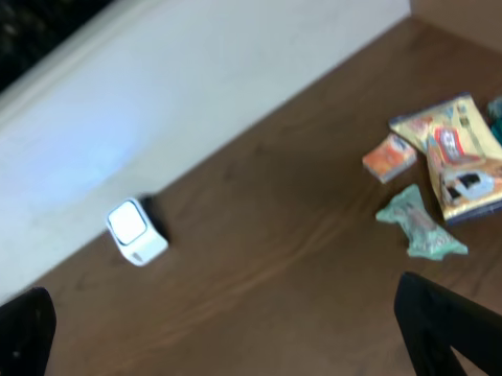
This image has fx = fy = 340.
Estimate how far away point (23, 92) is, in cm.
59.3
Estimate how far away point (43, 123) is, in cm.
63.3
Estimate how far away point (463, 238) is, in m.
0.497
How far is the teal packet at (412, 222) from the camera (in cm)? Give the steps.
True size ≈ 11.2 cm
Edges: (393, 198), (442, 258)
Size in pixels = sqrt((442 - 393)^2 + (258 - 198)^2) = 77 px
Depth = focal length * true size / size in pixels = 340 * 11.2 / 77 = 49.5 cm
